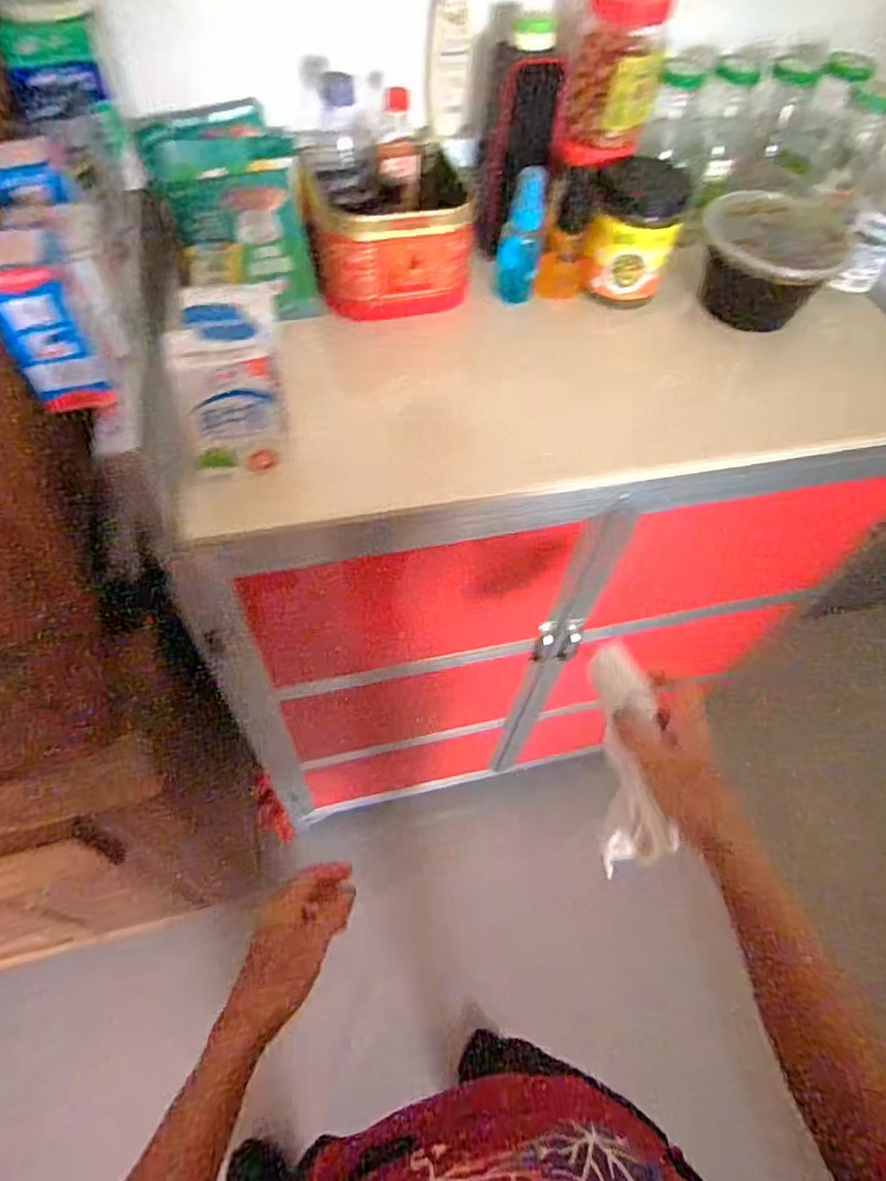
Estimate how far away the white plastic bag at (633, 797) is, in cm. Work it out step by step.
Edge pixels: (621, 644), (632, 861)
Actual size ~ 16.7 cm
Size in the image = sqrt((632 - 621)**2 + (861 - 644)**2) = 217 px
Focal length ~ 660 px
Depth = focal length * actual size / size in the image = 660 * 16.7 / 217 = 50.8 cm
